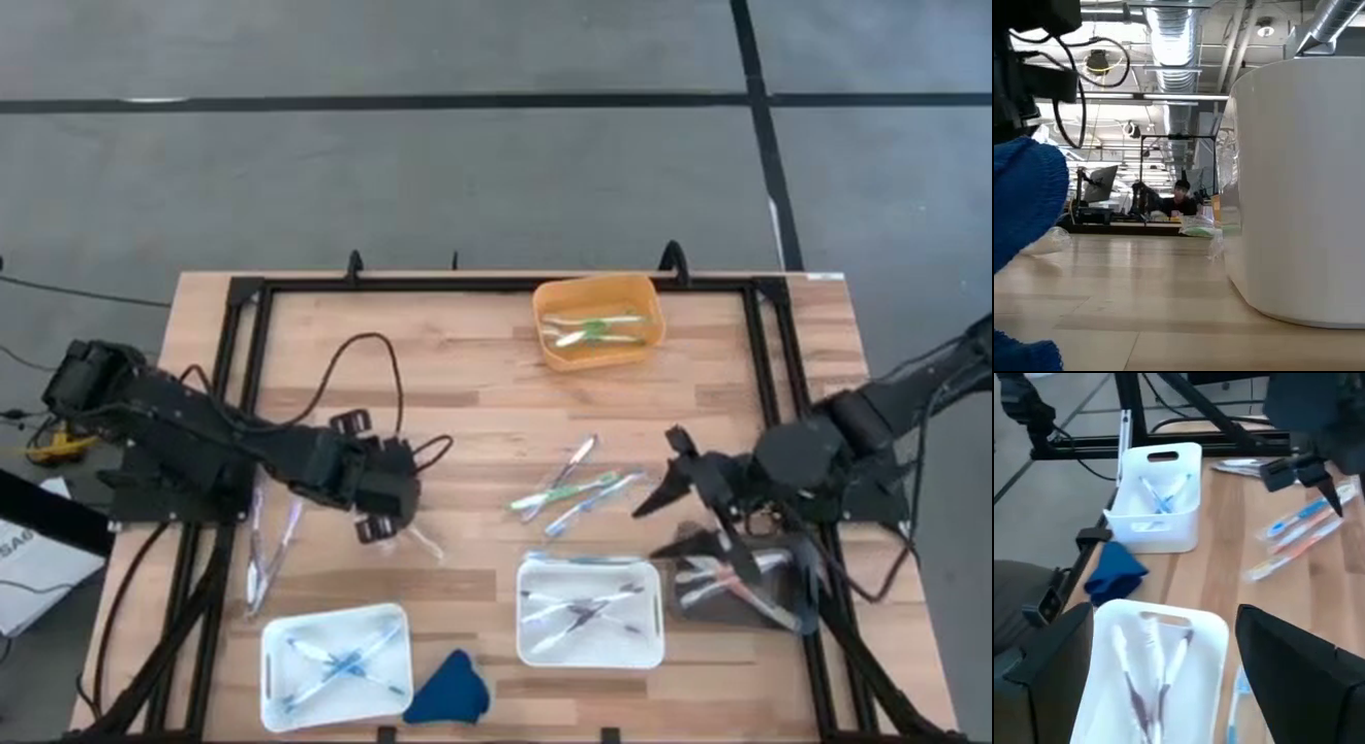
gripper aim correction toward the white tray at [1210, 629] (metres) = right 0.07 and down 0.13
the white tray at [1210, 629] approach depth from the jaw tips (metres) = 0.19
